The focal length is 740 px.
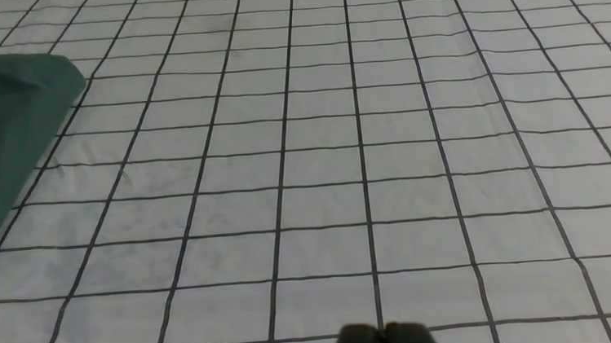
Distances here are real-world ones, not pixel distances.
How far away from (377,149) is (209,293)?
0.146 metres

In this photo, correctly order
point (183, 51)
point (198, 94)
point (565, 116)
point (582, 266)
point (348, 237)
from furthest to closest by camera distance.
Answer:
point (183, 51) → point (198, 94) → point (565, 116) → point (348, 237) → point (582, 266)

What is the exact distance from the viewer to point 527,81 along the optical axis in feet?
1.654

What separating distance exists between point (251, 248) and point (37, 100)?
0.574ft

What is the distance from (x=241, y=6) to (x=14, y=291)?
1.192 ft

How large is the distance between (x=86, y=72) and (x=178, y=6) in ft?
0.440

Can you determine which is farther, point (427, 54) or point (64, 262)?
point (427, 54)

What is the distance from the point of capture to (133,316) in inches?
13.66

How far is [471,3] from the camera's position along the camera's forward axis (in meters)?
0.627

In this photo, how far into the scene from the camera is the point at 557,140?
17.17 inches

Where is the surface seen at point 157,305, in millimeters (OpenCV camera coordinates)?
(-69, 63, 352)

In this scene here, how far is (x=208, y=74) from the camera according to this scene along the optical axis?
1.789ft

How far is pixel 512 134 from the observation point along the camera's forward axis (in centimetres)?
44.6

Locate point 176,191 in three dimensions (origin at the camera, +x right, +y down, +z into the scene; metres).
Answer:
(-0.072, 0.011, 0.423)

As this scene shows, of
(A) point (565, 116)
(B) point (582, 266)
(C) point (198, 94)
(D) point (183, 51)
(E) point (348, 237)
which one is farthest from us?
(D) point (183, 51)

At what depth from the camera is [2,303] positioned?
0.360 meters

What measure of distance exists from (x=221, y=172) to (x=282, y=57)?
0.156 metres

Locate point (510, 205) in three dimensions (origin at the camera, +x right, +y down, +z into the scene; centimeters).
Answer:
(10.8, 1.8, 38.4)

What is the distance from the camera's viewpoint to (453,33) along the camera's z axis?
0.578 m

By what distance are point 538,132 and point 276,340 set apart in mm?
222

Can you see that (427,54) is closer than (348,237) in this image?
No

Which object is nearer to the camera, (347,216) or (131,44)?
(347,216)

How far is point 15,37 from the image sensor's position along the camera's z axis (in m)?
0.636
